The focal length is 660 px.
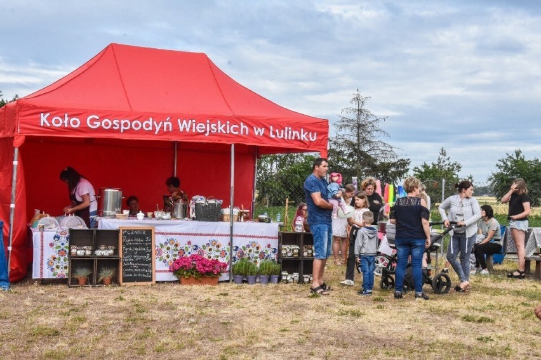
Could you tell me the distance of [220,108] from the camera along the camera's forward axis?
10.1m

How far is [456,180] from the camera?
17344mm

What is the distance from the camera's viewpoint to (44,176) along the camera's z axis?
455 inches

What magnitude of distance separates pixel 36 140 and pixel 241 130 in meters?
3.87

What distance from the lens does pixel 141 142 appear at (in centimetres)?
1223

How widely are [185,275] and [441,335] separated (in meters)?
4.18

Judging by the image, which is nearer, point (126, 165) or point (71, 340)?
point (71, 340)

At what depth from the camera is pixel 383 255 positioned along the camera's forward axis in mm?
9922

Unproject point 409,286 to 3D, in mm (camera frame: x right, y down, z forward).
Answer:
(2013, 1536, 9586)

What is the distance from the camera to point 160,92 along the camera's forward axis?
10.3 meters

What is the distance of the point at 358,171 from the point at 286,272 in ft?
72.8

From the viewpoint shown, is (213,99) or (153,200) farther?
(153,200)

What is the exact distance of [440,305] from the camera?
841cm

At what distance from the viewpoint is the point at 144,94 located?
10.0 metres

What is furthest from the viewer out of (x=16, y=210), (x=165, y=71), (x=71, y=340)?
(x=165, y=71)

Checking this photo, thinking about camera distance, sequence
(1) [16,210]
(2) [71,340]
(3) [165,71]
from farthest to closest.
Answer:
(3) [165,71]
(1) [16,210]
(2) [71,340]

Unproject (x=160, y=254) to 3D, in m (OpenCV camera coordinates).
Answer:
(-1.59, 1.09, 9.66)

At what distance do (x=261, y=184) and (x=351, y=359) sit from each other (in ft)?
32.8

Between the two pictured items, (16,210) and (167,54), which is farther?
(167,54)

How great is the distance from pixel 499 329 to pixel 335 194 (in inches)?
124

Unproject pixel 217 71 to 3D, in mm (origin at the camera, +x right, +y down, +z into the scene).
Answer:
(-924, -1887, 11570)

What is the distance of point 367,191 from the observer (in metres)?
12.6

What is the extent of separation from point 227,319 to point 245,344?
44.7 inches
